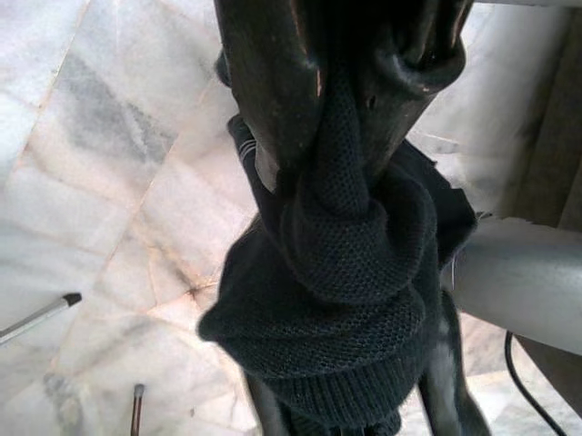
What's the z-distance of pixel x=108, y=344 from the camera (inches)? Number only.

38.2

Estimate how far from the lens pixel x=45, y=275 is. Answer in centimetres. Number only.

86.1

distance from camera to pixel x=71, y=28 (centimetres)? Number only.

67.2

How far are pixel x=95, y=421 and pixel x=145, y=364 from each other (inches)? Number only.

10.6

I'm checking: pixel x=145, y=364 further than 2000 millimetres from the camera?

no

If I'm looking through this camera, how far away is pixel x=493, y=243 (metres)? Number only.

0.259

